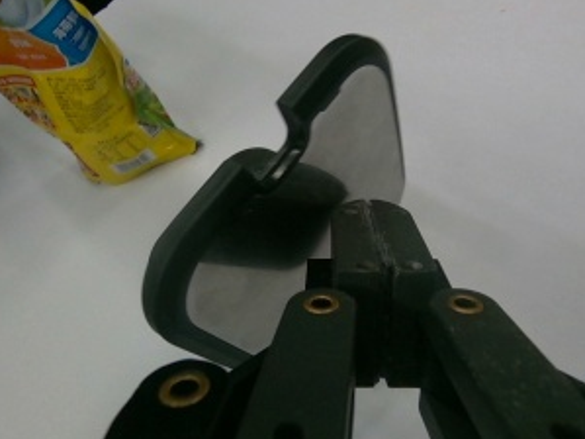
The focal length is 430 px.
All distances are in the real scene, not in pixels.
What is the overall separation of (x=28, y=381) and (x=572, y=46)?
403 millimetres

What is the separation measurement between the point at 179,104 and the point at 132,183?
81 mm

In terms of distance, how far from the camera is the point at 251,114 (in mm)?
332

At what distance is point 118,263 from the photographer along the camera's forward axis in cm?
30.3

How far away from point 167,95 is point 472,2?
0.263 m

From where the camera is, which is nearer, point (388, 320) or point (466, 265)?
point (388, 320)

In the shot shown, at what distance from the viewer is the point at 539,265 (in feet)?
0.643

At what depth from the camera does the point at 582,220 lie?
19.8 cm

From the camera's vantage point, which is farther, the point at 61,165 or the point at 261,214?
the point at 61,165

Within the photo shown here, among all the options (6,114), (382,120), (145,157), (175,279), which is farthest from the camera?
(6,114)

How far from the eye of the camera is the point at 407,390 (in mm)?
192

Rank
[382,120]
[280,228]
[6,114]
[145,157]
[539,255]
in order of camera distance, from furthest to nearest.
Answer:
[6,114] → [145,157] → [539,255] → [382,120] → [280,228]

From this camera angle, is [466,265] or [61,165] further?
[61,165]

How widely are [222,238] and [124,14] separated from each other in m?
0.500

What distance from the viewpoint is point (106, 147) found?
0.989 feet

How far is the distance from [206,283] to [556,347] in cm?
16.1

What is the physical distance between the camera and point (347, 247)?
0.089 meters

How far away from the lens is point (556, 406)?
0.159ft

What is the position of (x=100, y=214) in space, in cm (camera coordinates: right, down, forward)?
(-14.4, -0.4, 33.6)

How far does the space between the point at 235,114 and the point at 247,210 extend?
0.256 m

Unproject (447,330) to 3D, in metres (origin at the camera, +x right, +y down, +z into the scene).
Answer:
(0.024, 0.017, 0.064)

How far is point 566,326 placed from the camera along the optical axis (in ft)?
0.585

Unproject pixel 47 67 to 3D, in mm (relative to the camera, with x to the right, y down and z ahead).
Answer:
(-145, -90, 266)
